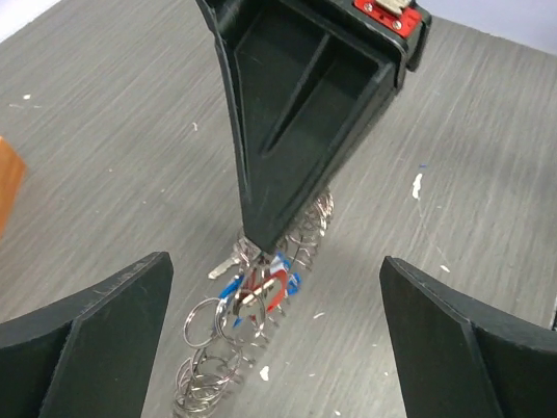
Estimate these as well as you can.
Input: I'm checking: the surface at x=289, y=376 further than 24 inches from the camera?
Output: No.
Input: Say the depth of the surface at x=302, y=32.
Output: Approximately 5.7 inches.
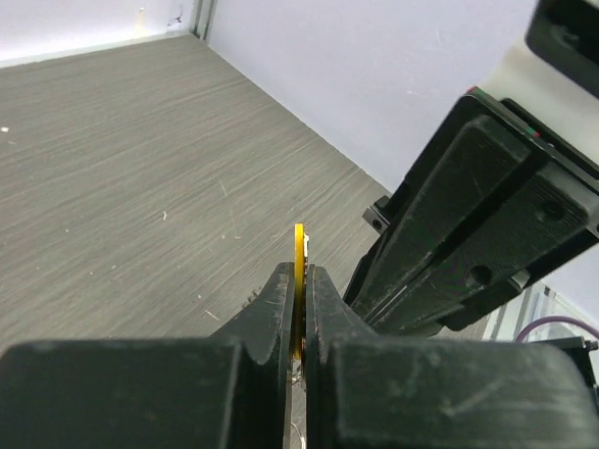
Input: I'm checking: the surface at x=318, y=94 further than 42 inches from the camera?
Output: No.
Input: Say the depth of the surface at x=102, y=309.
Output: Approximately 14.9 inches.
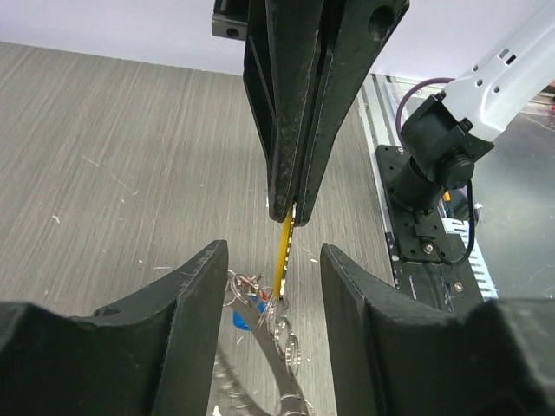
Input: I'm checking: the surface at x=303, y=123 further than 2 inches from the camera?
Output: Yes.
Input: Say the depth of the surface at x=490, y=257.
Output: Approximately 17.4 inches.
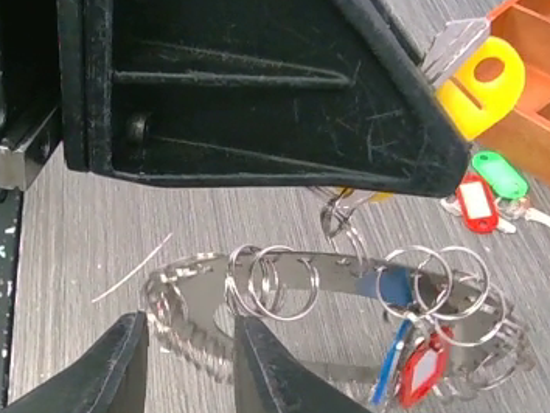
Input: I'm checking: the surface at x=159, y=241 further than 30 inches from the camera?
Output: No.
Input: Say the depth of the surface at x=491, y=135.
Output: Approximately 18.7 inches.
